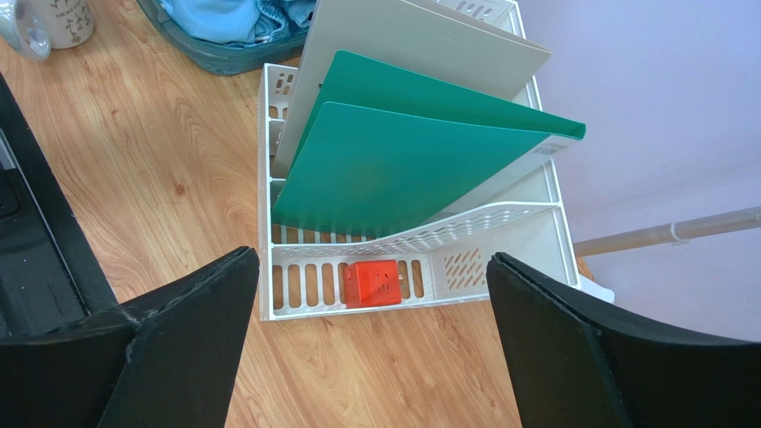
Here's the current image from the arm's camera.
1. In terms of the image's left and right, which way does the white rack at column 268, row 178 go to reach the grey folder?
Right
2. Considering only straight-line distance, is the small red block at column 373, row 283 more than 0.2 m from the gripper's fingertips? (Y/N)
Y
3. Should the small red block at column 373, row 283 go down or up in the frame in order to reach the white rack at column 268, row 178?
Up
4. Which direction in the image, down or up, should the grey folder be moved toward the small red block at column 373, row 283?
Down
